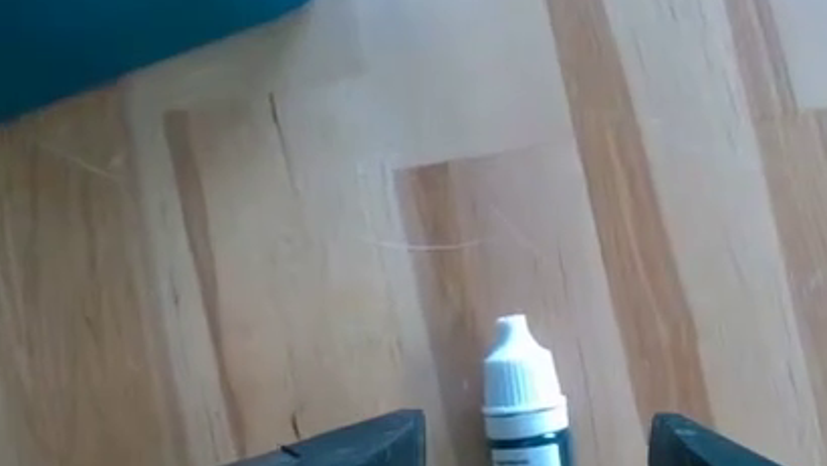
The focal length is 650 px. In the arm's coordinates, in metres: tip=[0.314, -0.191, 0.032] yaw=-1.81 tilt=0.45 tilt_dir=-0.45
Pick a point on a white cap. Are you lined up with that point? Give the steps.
White cap: pixel (523, 408)
Spot straight below the gripper: (523, 424)
Gap right in the image: about -0.001 m
Gap up in the image: about 0.003 m
Image right, in the arm's axes = (cos(yaw), sin(yaw)) = (cos(-1.81), sin(-1.81)) = (-0.237, -0.972)
Image up, in the arm's axes = (-sin(yaw), cos(yaw)) = (0.972, -0.237)
Move = gap right * image right + gap up * image up = -0.001 * (-0.237, -0.972) + 0.003 * (0.972, -0.237) = (0.003, 0.000) m
Goal = tip + move = (0.314, -0.191) + (0.003, 0.000) = (0.317, -0.191) m
Distance to move = sqrt(0.003^2 + 0.000^2) = 0.003 m
Lined up (within 0.02 m)? 0.003 < 0.02, so yes
